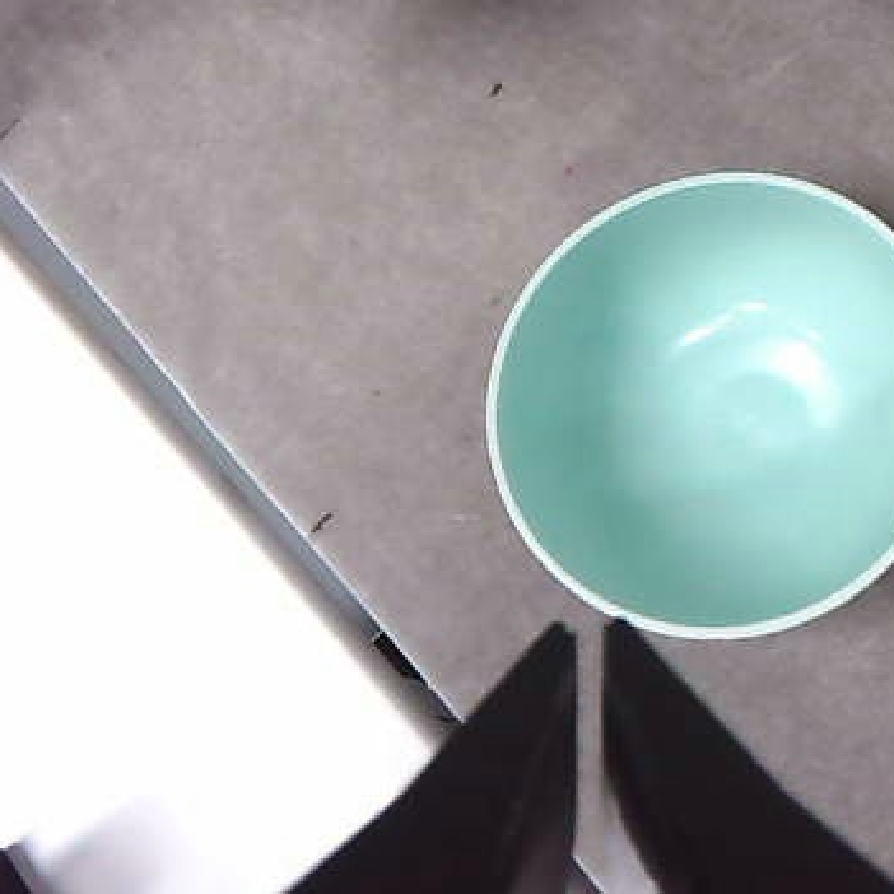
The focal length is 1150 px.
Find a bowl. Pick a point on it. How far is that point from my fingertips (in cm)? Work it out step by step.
Where the fingertips would meet: at (592, 659), depth ≈ 12.3 cm
Bowl: at (732, 401), depth ≈ 33.7 cm
Ahead = object depth - fingertip depth = 33.7 - 12.3 = 21.4 cm
Right of the fingertips ≈ 4.3 cm
Down from the fingertips ≈ -2.5 cm
Total distance = sqrt(ahead^2 + right^2 + down^2) = sqrt(21.4^2 + 4.3^2 + (-2.5)^2) = 22.0 cm
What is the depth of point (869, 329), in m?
0.316
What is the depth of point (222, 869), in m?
0.348
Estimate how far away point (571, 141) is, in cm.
38.1
